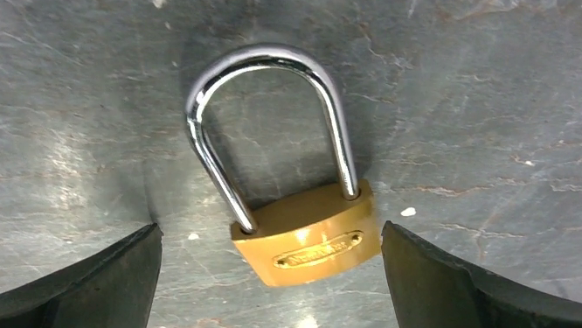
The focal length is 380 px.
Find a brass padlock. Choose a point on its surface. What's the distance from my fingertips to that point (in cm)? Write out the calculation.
Where the fingertips would meet: pixel (271, 233), depth ≈ 14.9 cm
Brass padlock: pixel (302, 239), depth ≈ 14.5 cm
Ahead = object depth − fingertip depth = 14.5 − 14.9 = -0.4 cm
Right of the fingertips ≈ 1.2 cm
Down from the fingertips ≈ 0.2 cm
Straight-line distance = √(ahead² + right² + down²) = √((-0.4)² + 1.2² + 0.2²) = 1.3 cm
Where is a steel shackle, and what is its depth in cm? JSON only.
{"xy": [256, 57], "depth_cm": 9.9}
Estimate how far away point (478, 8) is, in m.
0.105
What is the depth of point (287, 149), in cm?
13.2
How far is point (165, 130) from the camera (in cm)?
11.7
